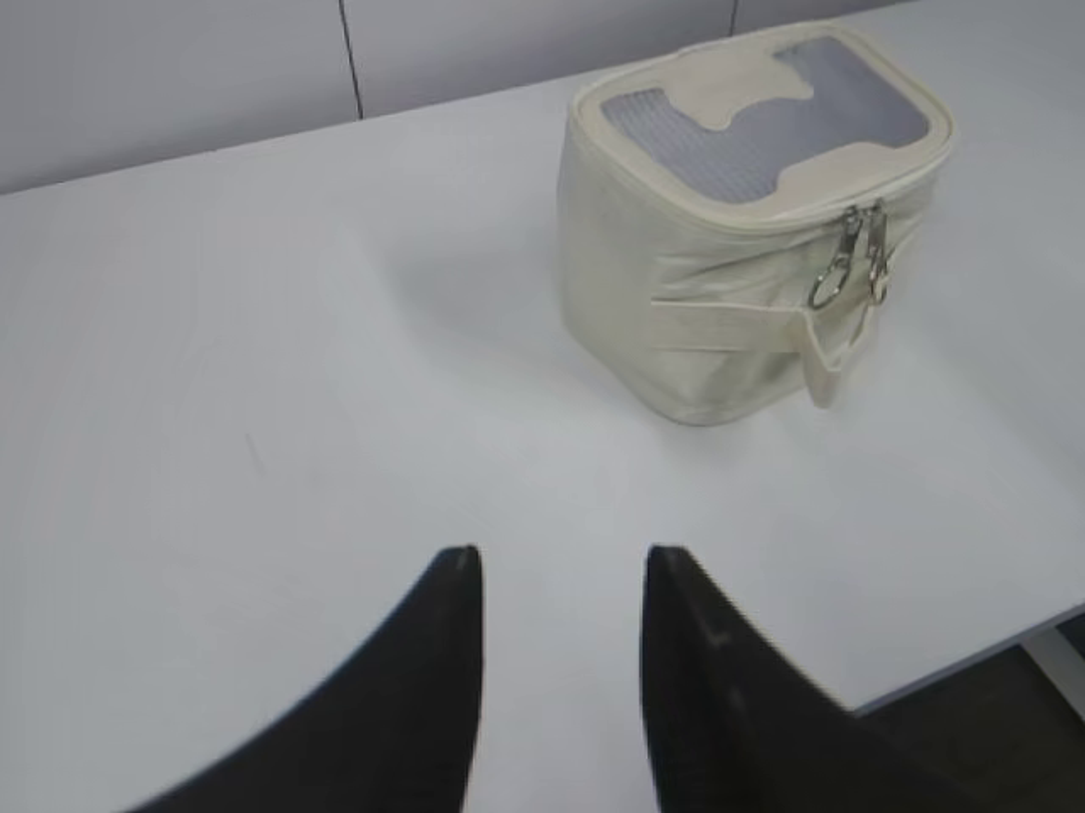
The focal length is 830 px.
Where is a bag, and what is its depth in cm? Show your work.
Pixel: (748, 182)
Edge pixels: (566, 135), (887, 282)
Size in the image = √((887 − 566)² + (282 − 135)²) = 353 px
True size ≈ 17.5 cm
Depth = focal length × true size / size in the image = 830 × 17.5 / 353 = 41.1 cm
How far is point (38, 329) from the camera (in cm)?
51.8
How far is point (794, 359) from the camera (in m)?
0.43
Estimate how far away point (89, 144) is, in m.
0.64
